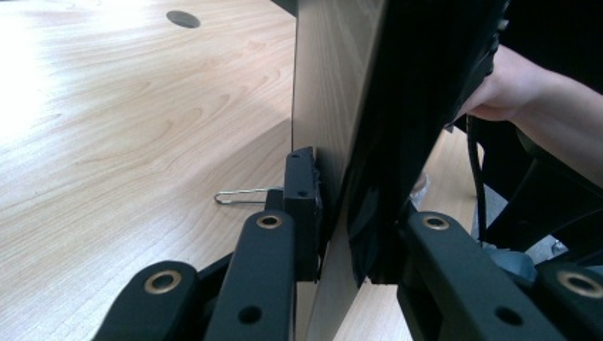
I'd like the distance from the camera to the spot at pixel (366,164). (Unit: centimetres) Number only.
6.5
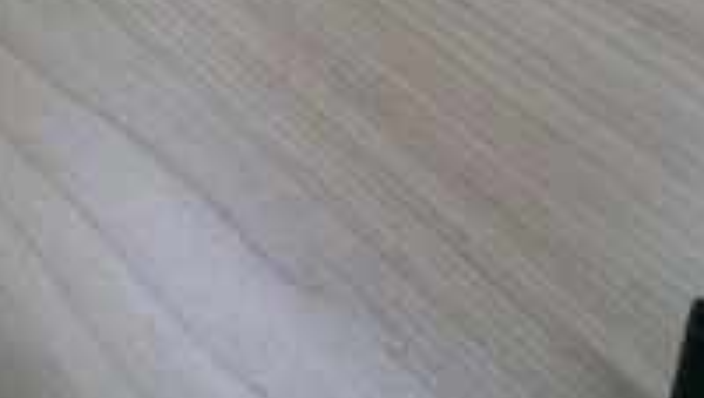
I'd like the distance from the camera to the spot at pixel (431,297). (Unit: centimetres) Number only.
10.7
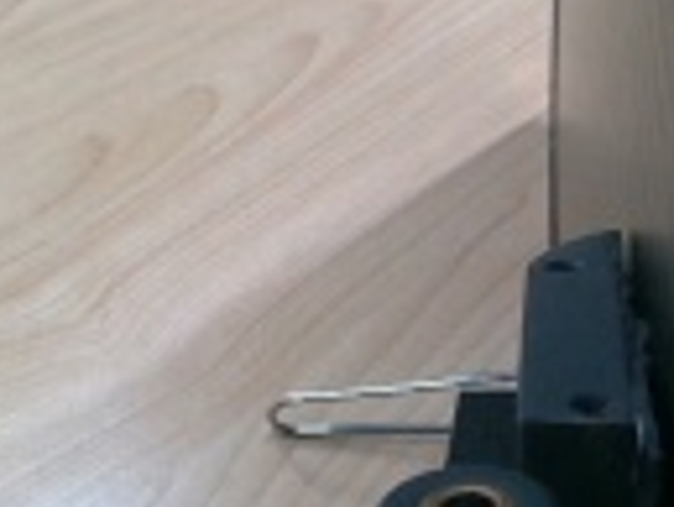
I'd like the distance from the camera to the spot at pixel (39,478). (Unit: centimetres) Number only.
26.9
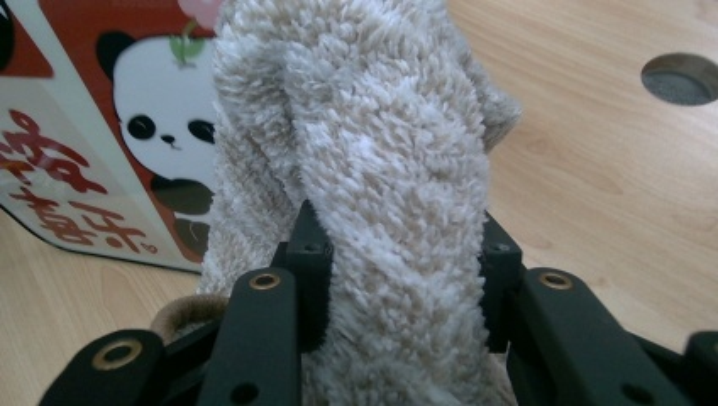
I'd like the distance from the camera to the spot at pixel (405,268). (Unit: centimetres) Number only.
7.5
